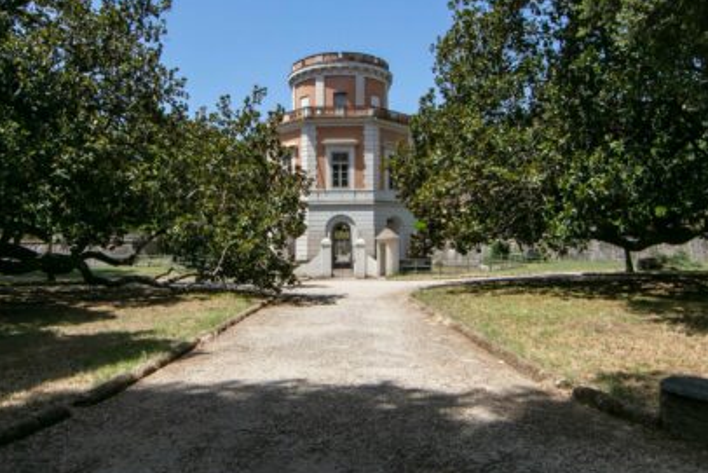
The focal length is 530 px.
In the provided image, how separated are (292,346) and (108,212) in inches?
347

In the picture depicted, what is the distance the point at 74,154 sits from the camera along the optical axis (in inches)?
538

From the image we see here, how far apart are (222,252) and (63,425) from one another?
41.4 feet

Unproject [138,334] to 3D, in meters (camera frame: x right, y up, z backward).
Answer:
(-3.89, -1.78, -9.35)

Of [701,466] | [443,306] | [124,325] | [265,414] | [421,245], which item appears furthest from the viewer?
[421,245]

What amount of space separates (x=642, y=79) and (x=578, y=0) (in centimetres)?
437

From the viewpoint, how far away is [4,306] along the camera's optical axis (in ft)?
43.8

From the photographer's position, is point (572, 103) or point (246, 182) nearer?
point (572, 103)

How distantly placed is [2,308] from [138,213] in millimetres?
4594

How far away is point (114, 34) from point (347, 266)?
21.9 m

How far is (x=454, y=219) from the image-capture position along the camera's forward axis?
17.1 metres

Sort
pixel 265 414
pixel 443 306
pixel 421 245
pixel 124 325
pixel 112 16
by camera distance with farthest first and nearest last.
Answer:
pixel 421 245, pixel 112 16, pixel 443 306, pixel 124 325, pixel 265 414

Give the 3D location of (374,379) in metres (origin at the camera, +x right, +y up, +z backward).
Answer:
(0.24, -1.82, -6.63)

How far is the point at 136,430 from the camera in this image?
4.73 metres

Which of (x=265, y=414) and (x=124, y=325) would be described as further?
(x=124, y=325)

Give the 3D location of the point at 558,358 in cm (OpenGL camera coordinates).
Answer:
(274, -167, -721)

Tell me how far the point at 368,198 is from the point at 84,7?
801 inches

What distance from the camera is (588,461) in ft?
13.3

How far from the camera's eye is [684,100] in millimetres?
11007

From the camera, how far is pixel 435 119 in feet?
63.7

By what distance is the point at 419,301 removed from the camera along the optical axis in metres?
15.7

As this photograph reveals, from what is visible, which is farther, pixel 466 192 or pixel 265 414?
pixel 466 192

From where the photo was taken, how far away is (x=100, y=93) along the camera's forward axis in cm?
1622
